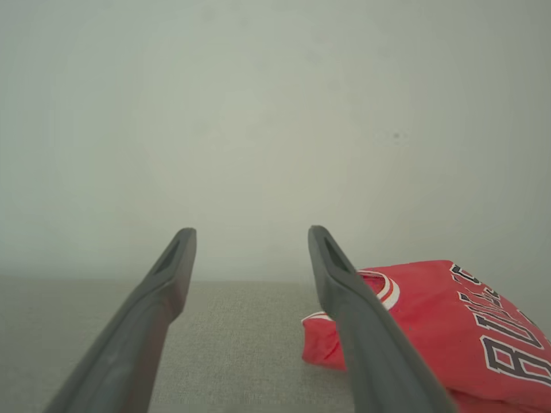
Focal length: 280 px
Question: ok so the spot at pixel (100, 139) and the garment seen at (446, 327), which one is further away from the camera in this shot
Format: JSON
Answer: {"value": "spot at pixel (100, 139)"}

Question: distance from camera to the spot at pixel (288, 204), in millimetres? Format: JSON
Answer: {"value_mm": 539}

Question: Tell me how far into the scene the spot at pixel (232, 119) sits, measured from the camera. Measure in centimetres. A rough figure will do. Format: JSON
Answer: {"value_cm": 50}

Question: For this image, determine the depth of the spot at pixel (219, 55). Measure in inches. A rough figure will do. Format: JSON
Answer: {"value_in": 19}

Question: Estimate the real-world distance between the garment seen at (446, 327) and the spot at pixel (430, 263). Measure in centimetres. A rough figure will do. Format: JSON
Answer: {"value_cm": 12}

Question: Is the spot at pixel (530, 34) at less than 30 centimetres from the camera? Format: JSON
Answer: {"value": false}

